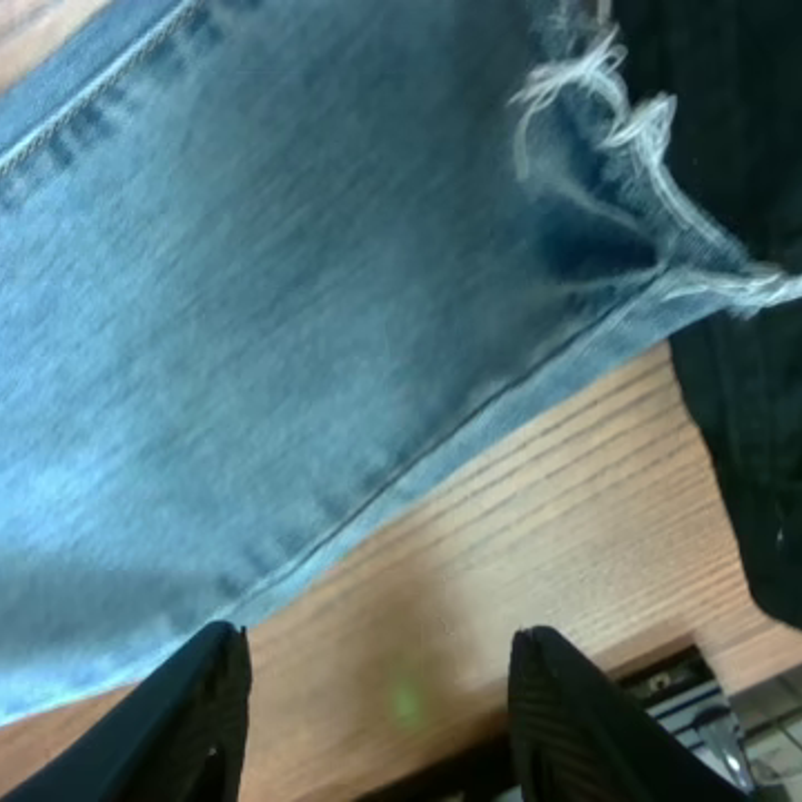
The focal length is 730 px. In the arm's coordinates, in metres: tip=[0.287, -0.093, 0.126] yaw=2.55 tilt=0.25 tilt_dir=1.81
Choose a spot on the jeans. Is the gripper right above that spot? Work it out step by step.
Jeans: at (272, 255)
Where the gripper would land: (291, 263)
Error right in the image ≈ -0.005 m
Error up in the image ≈ 0.002 m
Image right, in the arm's axes = (cos(yaw), sin(yaw)) = (cos(2.55), sin(2.55)) = (-0.830, 0.558)
Image up, in the arm's axes = (-sin(yaw), cos(yaw)) = (-0.558, -0.830)
Move = error right * image right + error up * image up = -0.005 * (-0.830, 0.558) + 0.002 * (-0.558, -0.830) = (0.003, -0.004) m
Target = tip + move = (0.287, -0.093) + (0.003, -0.004) = (0.290, -0.097) m
Distance to move = sqrt(0.003^2 + (-0.004)^2) = 0.005 m
Lined up (within 0.02 m)? 0.005 < 0.02, so yes
